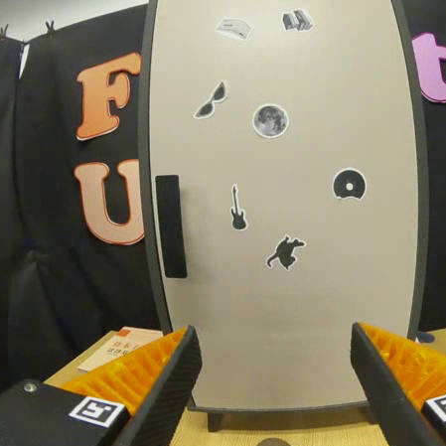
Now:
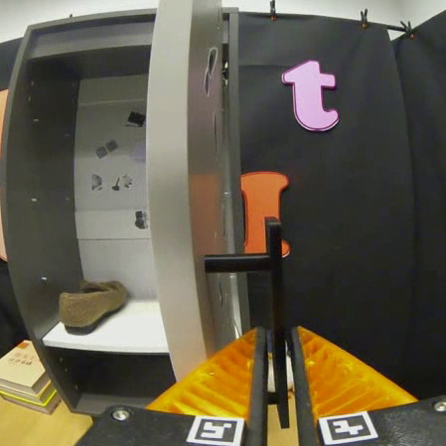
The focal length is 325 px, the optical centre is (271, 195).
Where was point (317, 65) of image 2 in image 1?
[432, 37]
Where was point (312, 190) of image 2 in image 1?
[440, 162]
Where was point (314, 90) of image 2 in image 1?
[433, 62]
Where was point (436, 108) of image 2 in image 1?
out of view
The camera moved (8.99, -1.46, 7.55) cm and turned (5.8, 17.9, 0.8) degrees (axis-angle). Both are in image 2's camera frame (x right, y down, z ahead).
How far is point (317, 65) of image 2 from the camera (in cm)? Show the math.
Same point in image 1: (432, 37)
Lens distortion: too large to triangulate
Depth ≈ 104.1 cm
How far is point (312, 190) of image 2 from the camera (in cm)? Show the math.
Same point in image 1: (440, 162)
Lens distortion: too large to triangulate
Depth ≈ 101.2 cm
